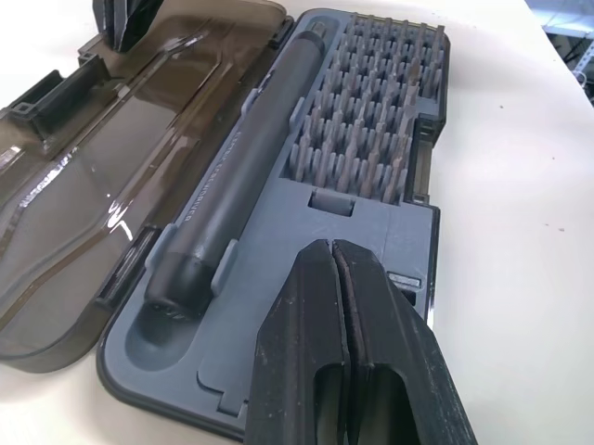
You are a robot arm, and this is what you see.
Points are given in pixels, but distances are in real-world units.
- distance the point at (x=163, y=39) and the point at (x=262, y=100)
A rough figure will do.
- 92 mm.
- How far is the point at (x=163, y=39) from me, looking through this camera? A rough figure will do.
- 187 mm.
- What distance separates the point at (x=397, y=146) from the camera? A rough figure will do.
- 126 mm.
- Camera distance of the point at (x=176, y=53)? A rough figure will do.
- 180 mm.
